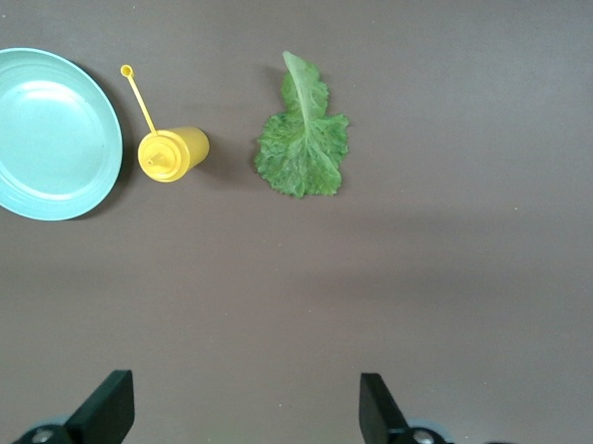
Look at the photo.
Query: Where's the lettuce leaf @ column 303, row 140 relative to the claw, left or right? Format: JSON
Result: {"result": "right"}
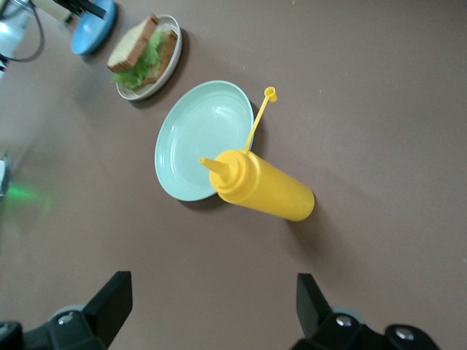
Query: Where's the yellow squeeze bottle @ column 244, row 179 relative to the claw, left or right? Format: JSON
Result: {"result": "right"}
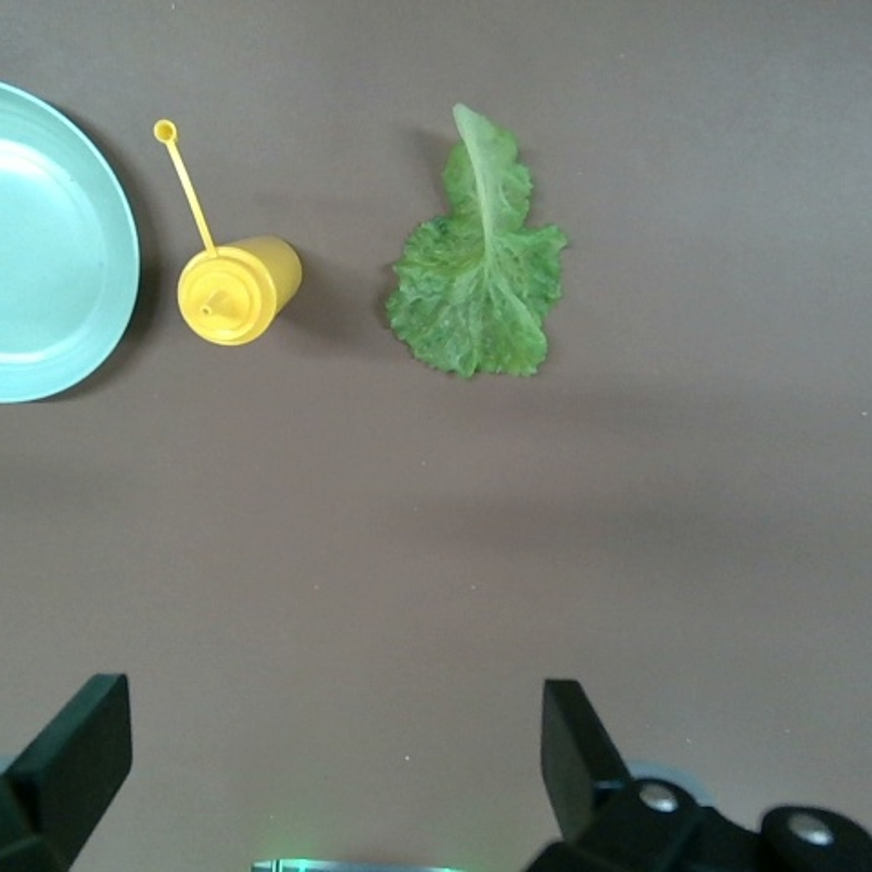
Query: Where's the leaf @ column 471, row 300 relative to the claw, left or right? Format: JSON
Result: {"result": "right"}
